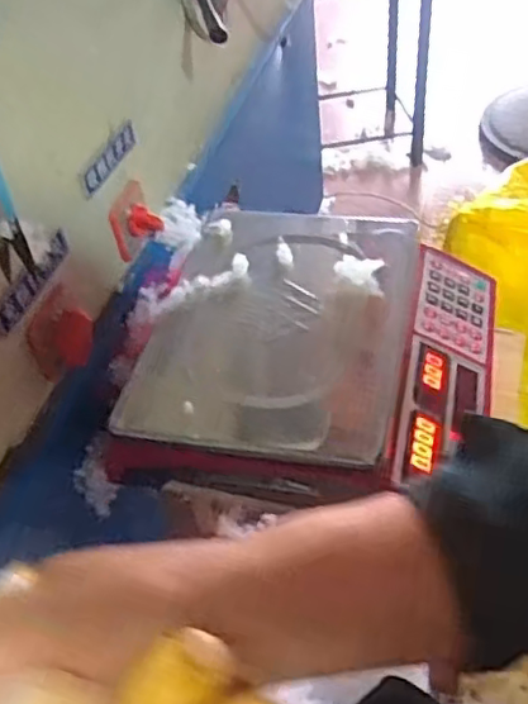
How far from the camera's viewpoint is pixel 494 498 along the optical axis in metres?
0.299

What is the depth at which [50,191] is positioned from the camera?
598mm

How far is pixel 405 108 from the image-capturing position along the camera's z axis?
5.951ft

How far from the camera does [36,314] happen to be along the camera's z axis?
0.587 meters

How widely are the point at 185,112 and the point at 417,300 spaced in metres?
0.339

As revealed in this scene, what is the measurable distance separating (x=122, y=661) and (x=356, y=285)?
471 mm

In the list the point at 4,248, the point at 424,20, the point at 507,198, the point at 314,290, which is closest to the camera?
the point at 4,248

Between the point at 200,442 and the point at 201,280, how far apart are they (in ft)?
0.585

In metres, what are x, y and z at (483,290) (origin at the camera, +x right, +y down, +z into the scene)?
(0.228, -0.065, 0.747)

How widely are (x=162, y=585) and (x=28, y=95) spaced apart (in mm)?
405

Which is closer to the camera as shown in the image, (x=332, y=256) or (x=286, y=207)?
(x=332, y=256)

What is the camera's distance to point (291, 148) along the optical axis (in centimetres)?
162.5

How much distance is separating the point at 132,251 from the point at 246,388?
19.5cm

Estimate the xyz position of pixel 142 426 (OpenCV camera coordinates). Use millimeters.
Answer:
(-95, 56, 610)

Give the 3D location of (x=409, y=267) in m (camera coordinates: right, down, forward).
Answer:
(0.145, -0.085, 0.719)

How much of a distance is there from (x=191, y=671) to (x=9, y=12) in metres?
0.446

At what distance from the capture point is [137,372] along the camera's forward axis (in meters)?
0.639

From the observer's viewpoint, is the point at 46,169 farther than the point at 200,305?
No

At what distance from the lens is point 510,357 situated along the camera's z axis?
74.1cm

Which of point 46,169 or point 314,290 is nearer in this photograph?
point 46,169

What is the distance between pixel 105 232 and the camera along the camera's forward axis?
680 millimetres

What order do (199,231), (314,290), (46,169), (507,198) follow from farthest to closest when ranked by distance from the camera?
(507,198)
(199,231)
(314,290)
(46,169)

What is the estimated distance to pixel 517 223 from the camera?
3.817ft
